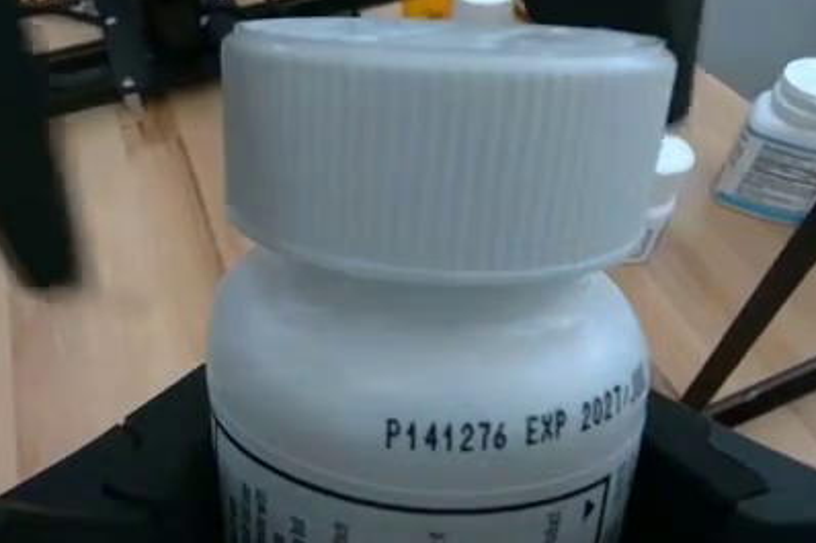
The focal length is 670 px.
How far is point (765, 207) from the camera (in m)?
0.376
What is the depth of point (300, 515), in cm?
6.4
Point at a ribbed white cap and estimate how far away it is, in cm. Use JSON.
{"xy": [441, 144], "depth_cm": 5.4}
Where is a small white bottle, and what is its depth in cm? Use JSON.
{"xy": [798, 140], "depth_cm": 33.9}
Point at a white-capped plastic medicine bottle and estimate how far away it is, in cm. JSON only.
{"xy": [429, 365], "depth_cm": 6.0}
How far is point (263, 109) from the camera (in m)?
0.060
